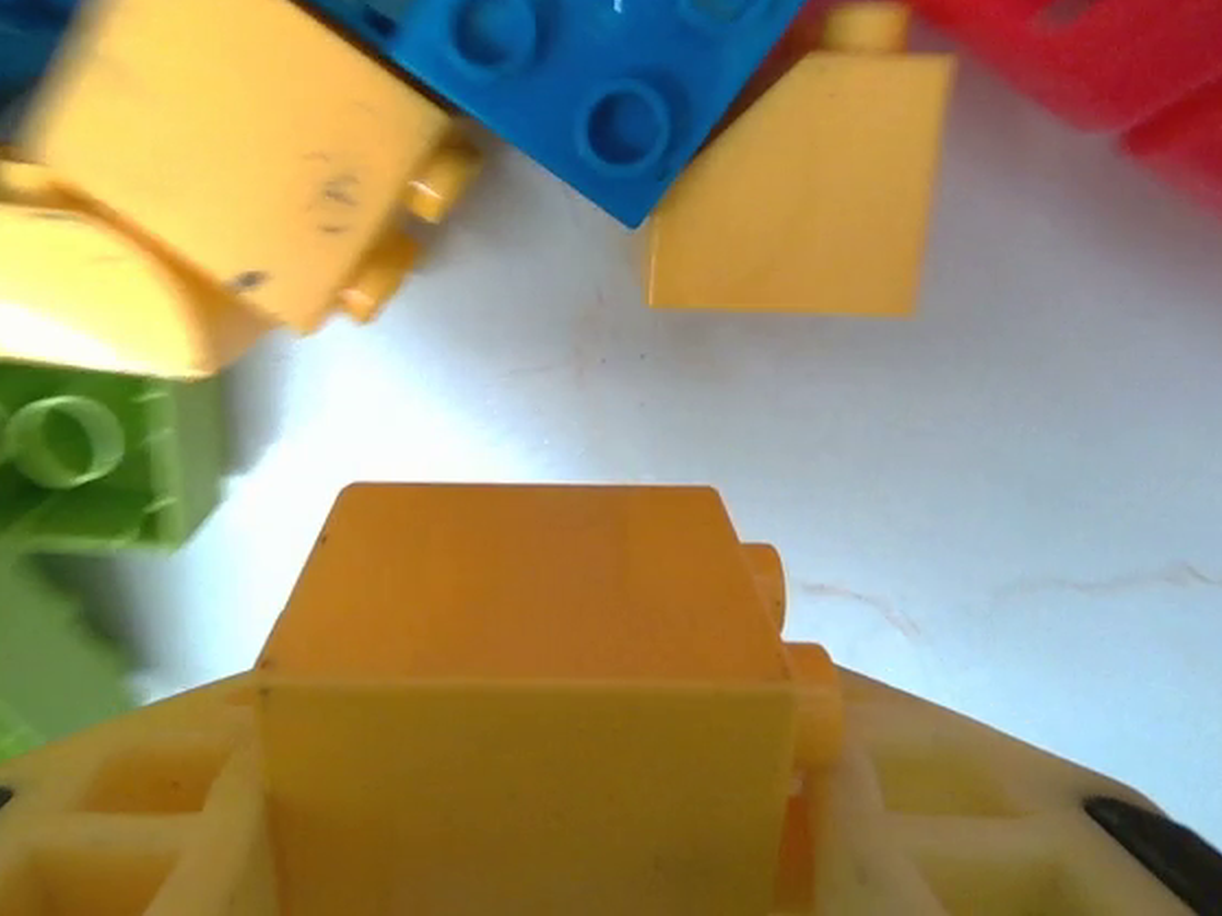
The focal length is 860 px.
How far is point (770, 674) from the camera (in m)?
0.063
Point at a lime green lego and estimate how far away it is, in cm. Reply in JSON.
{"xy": [81, 462], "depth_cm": 12.2}
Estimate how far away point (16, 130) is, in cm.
12.8
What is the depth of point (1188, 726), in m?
0.155
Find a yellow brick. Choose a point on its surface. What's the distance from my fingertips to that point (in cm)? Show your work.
Where the fingertips would meet: pixel (543, 698), depth ≈ 9.4 cm
Yellow brick: pixel (213, 112), depth ≈ 9.8 cm
Forward = object depth − fingertip depth = 9.8 − 9.4 = 0.4 cm
Right of the fingertips ≈ -3.8 cm
Down from the fingertips ≈ -6.5 cm
Straight-line distance = √(forward² + right² + down²) = √(0.4² + (-3.8)² + (-6.5)²) = 7.5 cm
